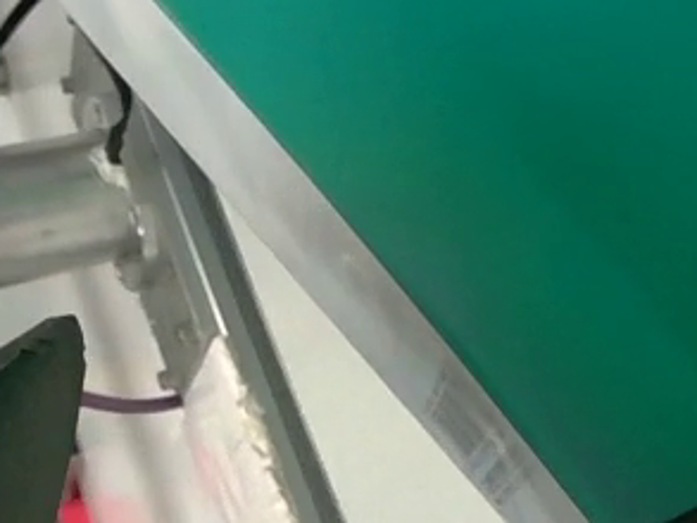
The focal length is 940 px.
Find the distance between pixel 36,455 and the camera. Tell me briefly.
Measured from the camera, pixel 36,455 is 12.6 centimetres away.

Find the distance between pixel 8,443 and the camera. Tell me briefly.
Measured from the camera, pixel 8,443 is 11.5 centimetres away.

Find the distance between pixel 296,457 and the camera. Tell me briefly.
Measured from the camera, pixel 296,457 is 35.9 centimetres away.

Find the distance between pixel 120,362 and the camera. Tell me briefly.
Measured from the camera, pixel 120,362 is 63.6 centimetres away.

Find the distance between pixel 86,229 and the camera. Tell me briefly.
Measured from the camera, pixel 86,229 is 42.3 centimetres away.

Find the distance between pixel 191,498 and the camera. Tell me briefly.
Measured from the camera, pixel 191,498 is 51.8 centimetres away.

